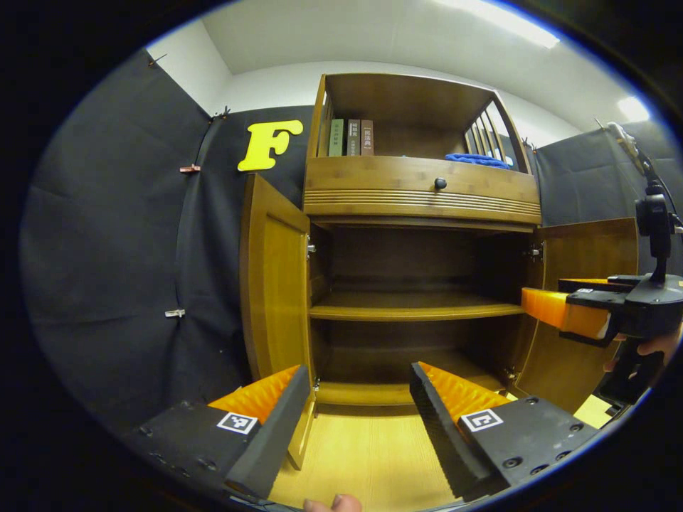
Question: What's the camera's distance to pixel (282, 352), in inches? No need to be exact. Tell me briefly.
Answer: Approximately 11 in.

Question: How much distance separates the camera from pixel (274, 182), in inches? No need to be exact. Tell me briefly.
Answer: About 36 in.

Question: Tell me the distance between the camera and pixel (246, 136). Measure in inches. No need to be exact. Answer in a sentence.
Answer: The depth is 37 in.

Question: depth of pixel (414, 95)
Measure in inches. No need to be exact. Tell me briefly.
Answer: Maybe 23 in.

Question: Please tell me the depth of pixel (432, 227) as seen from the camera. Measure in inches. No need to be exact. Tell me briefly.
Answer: Looks like 19 in.

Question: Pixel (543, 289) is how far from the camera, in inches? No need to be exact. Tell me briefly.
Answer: 14 in from the camera.

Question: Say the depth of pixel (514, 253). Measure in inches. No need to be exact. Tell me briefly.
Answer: Somewhere near 19 in.

